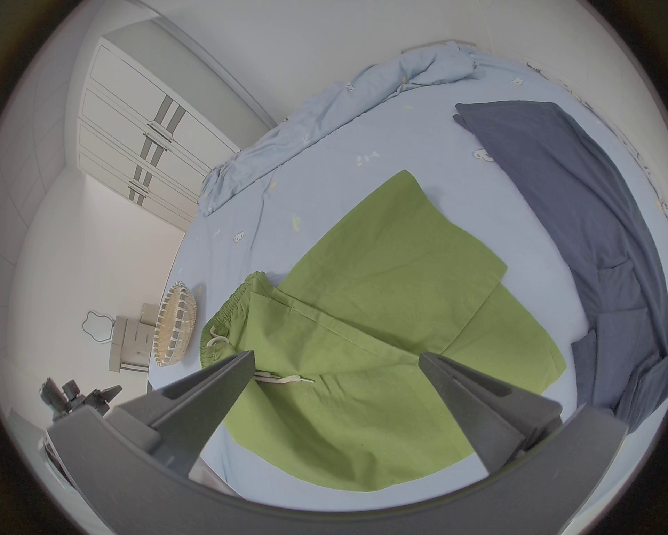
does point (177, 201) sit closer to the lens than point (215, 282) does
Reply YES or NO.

NO.

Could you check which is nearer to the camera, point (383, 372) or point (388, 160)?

Point (383, 372).

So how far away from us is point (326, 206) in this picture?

13.2 inches.

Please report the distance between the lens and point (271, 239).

15.3 inches.

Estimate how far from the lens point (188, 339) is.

15.5 inches.

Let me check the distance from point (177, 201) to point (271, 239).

72.2 inches.

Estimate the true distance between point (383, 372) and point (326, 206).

11.3 inches.

